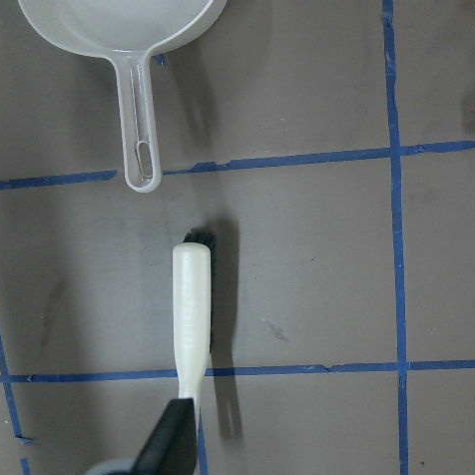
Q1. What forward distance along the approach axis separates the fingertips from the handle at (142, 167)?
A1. approximately 0.289 m

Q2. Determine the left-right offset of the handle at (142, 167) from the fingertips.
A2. 0.160 m left

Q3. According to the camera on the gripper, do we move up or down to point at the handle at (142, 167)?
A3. up

